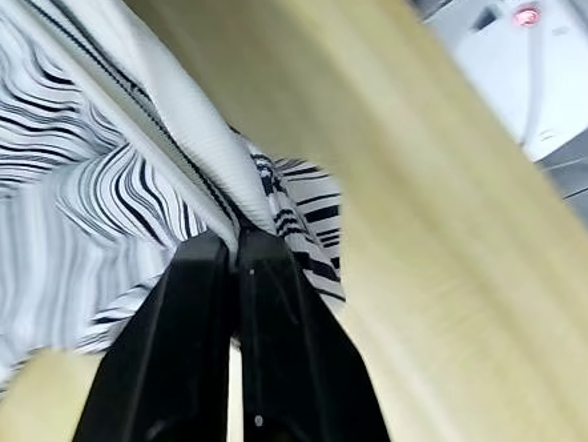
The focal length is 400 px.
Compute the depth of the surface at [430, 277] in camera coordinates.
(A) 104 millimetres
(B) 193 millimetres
(B)
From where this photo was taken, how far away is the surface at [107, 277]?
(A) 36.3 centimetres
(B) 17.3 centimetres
(B)
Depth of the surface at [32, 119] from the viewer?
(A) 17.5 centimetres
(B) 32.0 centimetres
(A)
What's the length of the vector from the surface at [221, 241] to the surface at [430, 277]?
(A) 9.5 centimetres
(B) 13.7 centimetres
(B)
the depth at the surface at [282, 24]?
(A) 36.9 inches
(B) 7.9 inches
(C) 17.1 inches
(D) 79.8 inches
(B)
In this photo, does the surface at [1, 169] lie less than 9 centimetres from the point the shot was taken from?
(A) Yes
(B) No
(B)
